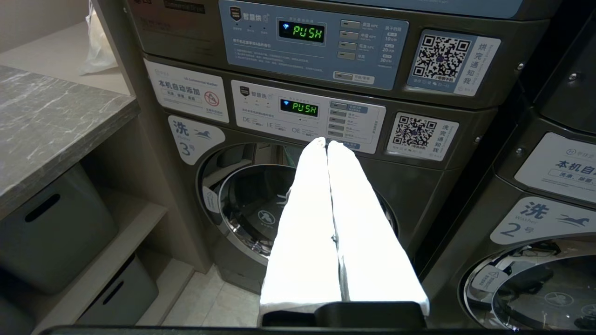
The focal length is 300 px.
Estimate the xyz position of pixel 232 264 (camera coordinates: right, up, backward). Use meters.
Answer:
(-0.238, -0.344, -1.128)

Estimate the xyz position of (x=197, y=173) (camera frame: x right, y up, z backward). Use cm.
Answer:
(-25.7, -0.5, -79.4)

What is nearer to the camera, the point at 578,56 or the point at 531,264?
the point at 578,56

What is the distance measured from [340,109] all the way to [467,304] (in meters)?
0.661

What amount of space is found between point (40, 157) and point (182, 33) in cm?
34.9

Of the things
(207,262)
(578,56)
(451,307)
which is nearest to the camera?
(578,56)

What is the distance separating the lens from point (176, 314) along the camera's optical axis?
1.204 meters

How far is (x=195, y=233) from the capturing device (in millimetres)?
1101

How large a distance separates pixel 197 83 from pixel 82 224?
1.696 feet

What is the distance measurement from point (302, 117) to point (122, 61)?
39.4 centimetres

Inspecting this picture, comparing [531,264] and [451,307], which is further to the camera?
[451,307]

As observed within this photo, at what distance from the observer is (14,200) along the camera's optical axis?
1.706 feet

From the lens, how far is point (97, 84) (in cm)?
72.7

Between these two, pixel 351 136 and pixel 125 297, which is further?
pixel 125 297

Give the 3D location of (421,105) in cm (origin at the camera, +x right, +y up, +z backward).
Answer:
(19.7, 10.4, -48.4)

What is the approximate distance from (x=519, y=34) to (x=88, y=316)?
116.3cm

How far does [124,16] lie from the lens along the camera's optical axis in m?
0.556

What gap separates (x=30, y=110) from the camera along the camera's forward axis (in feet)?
2.143

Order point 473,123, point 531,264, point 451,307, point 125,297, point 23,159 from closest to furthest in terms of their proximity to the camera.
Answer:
point 473,123 < point 23,159 < point 531,264 < point 451,307 < point 125,297

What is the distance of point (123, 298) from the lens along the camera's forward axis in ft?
3.308

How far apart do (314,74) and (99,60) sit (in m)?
0.601

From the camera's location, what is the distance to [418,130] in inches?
20.41

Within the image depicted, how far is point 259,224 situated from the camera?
887mm
